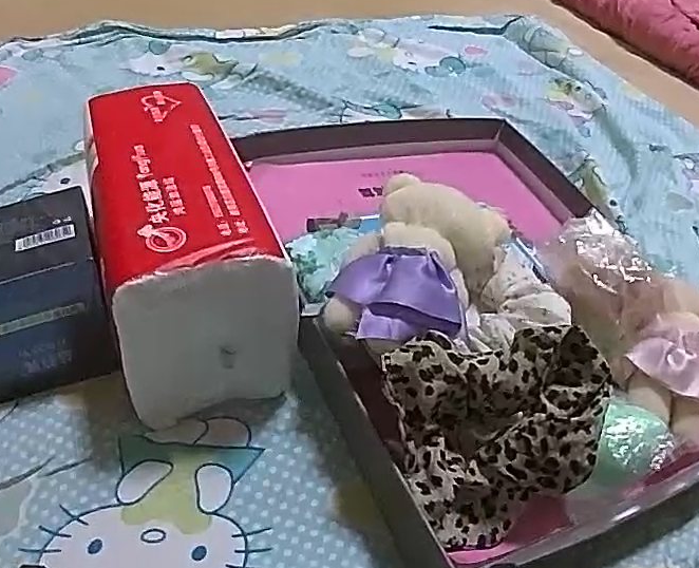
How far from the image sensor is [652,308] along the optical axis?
0.302 meters

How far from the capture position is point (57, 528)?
0.792ft

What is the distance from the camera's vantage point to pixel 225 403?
0.305 metres

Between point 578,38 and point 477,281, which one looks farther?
point 578,38

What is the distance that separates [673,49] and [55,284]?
816mm

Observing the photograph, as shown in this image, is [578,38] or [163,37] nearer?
[163,37]

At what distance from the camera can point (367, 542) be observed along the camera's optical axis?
0.263 meters

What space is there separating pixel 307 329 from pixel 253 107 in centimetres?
27.6

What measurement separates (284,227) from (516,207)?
17.2cm

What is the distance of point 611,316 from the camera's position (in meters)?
0.299

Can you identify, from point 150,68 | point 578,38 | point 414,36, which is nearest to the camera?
point 150,68

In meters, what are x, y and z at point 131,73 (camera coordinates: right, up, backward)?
(-0.189, 0.197, -0.543)

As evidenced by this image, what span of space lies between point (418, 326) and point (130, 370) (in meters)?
0.122

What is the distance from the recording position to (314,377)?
32.1 cm

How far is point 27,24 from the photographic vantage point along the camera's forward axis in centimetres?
61.1

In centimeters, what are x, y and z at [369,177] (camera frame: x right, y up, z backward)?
(1.4, 7.3, -44.3)

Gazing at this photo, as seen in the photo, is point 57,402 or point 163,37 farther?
point 163,37

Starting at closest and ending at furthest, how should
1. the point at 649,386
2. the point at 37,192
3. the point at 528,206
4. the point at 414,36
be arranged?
the point at 649,386 < the point at 37,192 < the point at 528,206 < the point at 414,36

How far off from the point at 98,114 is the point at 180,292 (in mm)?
152

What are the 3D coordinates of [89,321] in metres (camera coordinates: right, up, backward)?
(-0.121, -0.015, -0.287)

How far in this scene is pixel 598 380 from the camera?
0.832 ft

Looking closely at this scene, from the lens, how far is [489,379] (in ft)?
0.827

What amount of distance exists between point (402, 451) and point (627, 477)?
0.331 ft
